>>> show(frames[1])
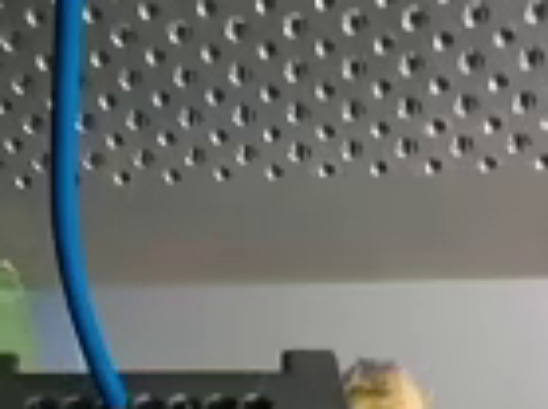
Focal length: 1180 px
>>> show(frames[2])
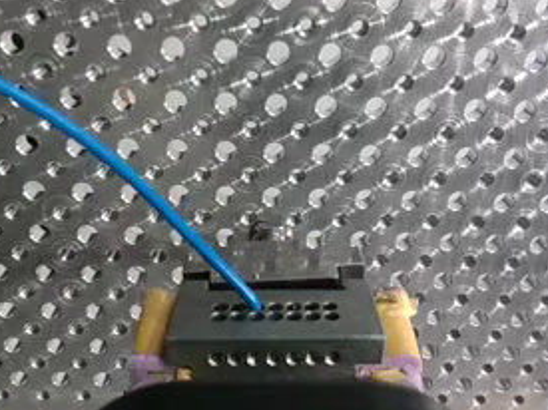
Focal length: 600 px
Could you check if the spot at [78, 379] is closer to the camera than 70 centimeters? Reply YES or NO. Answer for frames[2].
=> YES
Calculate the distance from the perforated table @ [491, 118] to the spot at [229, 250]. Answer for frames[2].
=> 12.7 centimeters
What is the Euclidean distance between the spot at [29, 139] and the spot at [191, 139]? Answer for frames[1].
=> 6.2 centimeters
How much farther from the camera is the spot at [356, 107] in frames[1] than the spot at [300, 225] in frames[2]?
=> 17.2 centimeters
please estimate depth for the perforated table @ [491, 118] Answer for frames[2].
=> 25.6 centimeters
